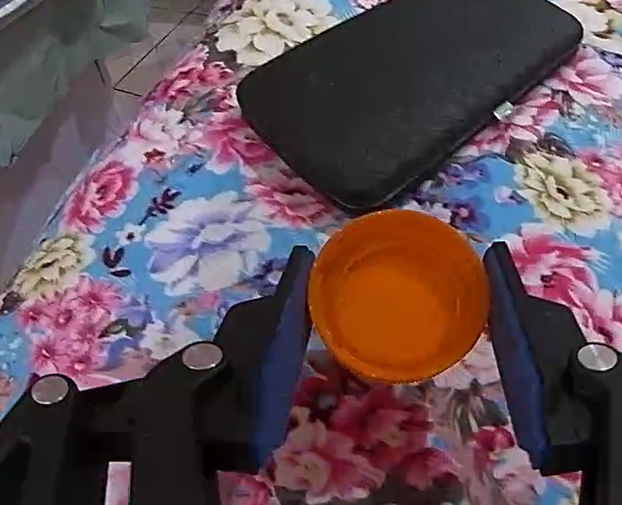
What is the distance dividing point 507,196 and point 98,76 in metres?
0.60

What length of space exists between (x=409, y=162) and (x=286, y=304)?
9.3cm

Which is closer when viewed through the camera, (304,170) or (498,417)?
(498,417)

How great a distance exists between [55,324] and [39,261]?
0.109 ft

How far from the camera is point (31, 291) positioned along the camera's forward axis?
0.553ft

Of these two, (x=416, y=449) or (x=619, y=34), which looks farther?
(x=619, y=34)

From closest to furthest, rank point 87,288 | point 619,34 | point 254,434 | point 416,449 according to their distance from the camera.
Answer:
point 254,434 < point 416,449 < point 87,288 < point 619,34

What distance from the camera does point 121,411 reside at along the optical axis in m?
0.08

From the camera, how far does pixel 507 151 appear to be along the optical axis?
0.18m

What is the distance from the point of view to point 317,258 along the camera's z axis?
111 millimetres

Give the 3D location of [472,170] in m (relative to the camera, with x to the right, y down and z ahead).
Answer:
(0.058, -0.029, 0.180)

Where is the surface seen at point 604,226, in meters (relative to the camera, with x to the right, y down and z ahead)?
(0.102, -0.005, 0.162)

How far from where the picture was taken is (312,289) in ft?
0.36

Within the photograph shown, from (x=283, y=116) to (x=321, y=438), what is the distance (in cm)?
11.3

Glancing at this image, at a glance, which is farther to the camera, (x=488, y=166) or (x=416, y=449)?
(x=488, y=166)

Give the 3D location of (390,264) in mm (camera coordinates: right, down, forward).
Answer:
(17, 3, 113)

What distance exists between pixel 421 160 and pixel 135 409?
0.425 ft

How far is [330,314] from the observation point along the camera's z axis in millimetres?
112

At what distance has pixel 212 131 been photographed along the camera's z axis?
0.20 meters

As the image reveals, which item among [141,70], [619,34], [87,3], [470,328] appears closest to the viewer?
[470,328]

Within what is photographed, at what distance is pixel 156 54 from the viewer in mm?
1020

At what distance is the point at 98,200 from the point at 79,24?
1.374 feet

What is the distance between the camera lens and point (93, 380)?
0.482ft
